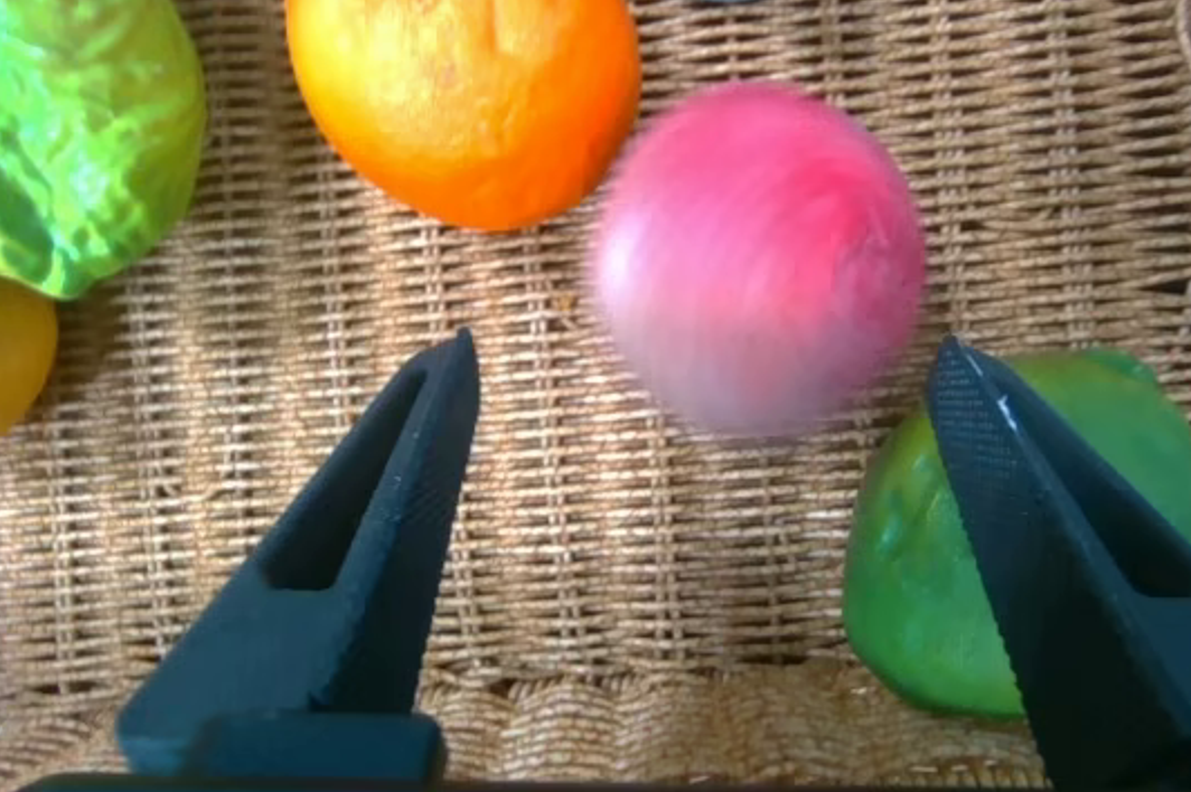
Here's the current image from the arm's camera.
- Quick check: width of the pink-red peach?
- 3 inches
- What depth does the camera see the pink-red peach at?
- That's 5 inches.
